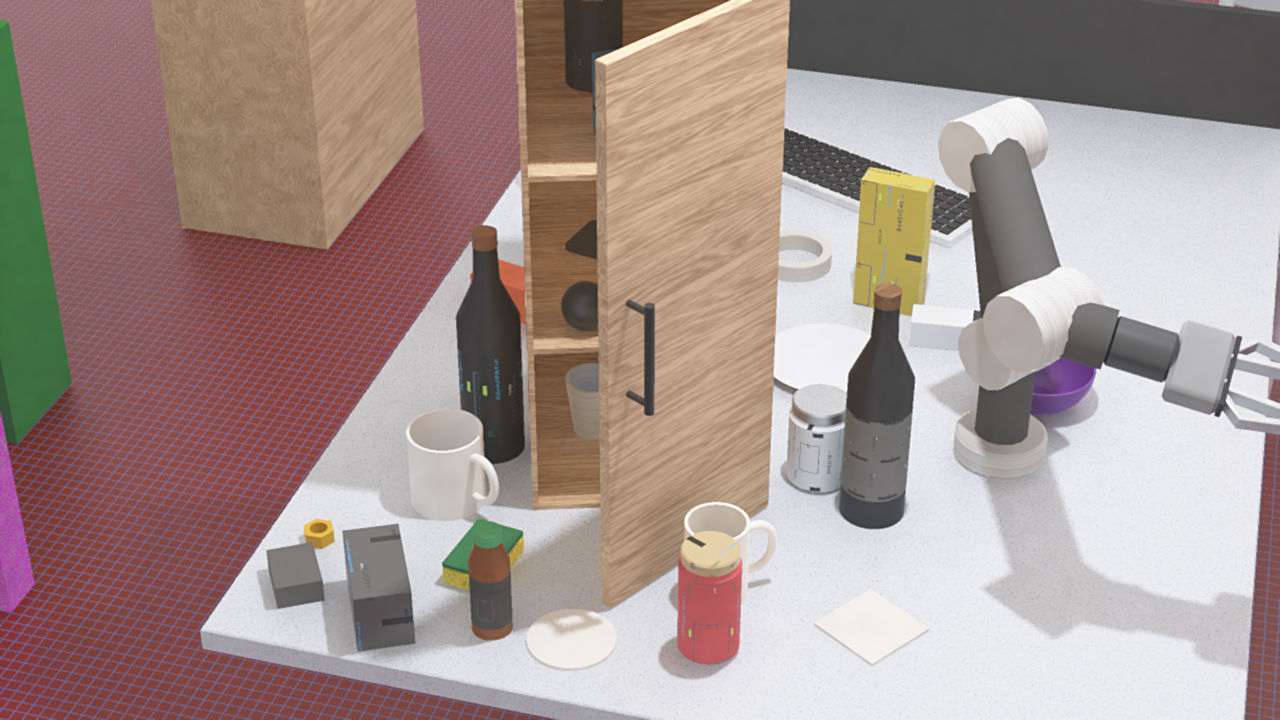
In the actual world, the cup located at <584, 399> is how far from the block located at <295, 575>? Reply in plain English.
The distance of the cup located at <584, 399> from the block located at <295, 575> is about 0.42 m.

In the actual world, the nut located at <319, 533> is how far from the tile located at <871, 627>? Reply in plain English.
The distance of the nut located at <319, 533> from the tile located at <871, 627> is about 0.63 m.

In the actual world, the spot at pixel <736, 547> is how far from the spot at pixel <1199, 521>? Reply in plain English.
The distance of the spot at pixel <736, 547> from the spot at pixel <1199, 521> is about 0.61 m.

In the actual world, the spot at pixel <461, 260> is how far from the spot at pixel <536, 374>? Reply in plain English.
The distance of the spot at pixel <461, 260> from the spot at pixel <536, 374> is about 0.32 m.

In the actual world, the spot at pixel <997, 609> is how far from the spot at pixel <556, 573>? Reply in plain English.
The distance of the spot at pixel <997, 609> from the spot at pixel <556, 573> is about 0.49 m.

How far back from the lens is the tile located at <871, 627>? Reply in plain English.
The range from the camera to the tile located at <871, 627> is 2.33 m.

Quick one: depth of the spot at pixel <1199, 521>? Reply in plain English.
As far as I can tell, the spot at pixel <1199, 521> is 2.50 m from the camera.

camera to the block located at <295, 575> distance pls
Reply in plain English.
The range from the camera to the block located at <295, 575> is 2.37 m.

